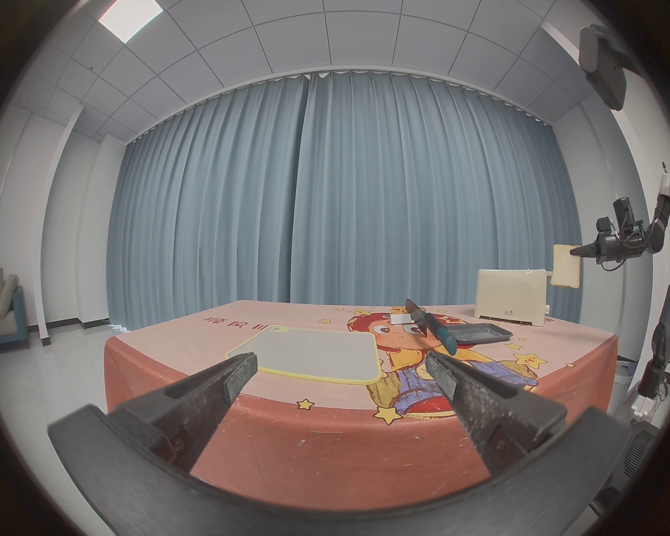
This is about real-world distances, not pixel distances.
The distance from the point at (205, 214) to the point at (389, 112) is 6 feet.
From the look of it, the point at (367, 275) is 4 feet from the camera.
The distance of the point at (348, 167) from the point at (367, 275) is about 3 feet.
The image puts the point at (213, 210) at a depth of 4 feet.
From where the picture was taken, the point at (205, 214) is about 4 feet away.
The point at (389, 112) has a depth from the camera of 4 feet.
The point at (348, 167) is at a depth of 4 feet.
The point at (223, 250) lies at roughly 4 feet from the camera.
